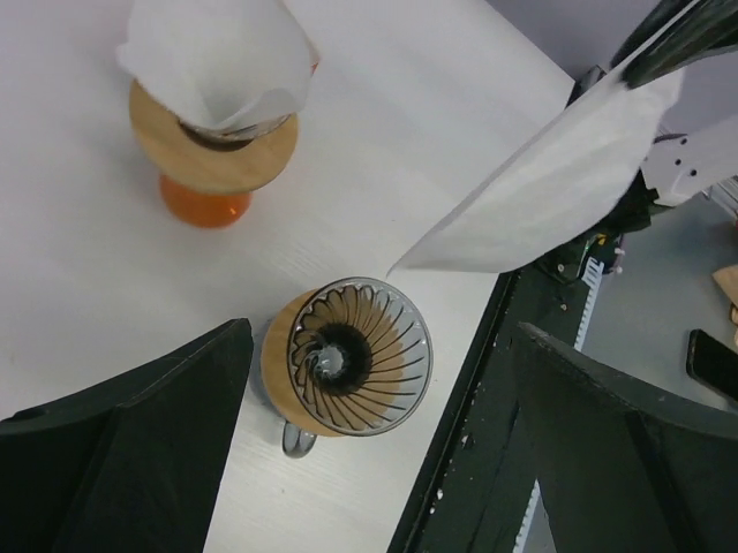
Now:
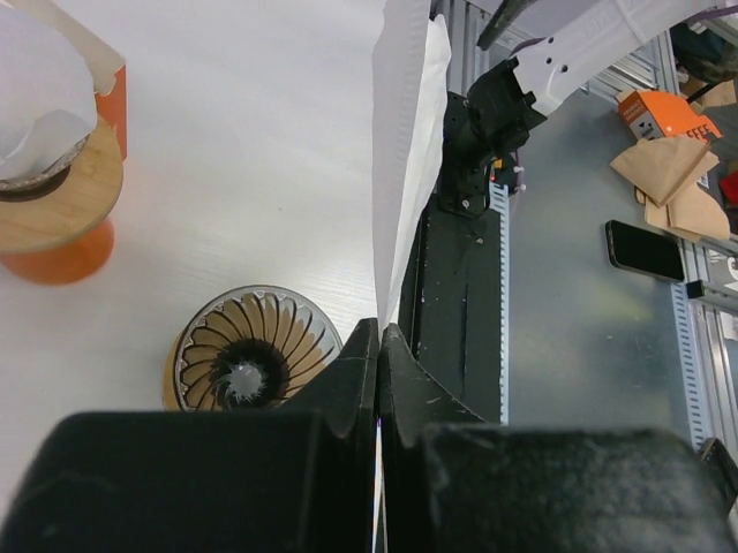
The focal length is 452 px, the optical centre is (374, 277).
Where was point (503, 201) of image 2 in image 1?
[596, 276]
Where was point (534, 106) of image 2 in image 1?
[656, 201]
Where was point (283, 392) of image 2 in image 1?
[361, 381]
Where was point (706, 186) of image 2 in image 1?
out of view
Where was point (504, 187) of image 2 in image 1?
[600, 264]
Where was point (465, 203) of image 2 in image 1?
[560, 267]
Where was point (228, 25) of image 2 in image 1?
[396, 48]
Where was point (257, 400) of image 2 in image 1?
[336, 381]
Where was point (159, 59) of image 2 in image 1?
[331, 62]
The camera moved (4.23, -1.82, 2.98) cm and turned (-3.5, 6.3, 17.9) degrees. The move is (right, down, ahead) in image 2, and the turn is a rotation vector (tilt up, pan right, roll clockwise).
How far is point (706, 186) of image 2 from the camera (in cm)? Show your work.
Match in image 1: out of view, so can't triangulate
Estimated depth ≈ 86.3 cm
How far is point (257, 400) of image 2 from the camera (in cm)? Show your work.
Match in image 1: (336, 381)
Lens distortion: small
With the camera's turn undone = (336, 381) rotated by (3.5, -6.3, -17.9) degrees = (317, 368)
Disparity in x = 317 - 257 = 60 px
Pixels from centre = 317 - 374 = -57 px
Depth = (focal length · move right - pixels from centre · move ahead) / disparity = (452 · 4.23 - (-57) · 2.98) / 60 = (1911.96 - (-169.86)) / 60 = 2081.82 / 60 = 34.7 cm
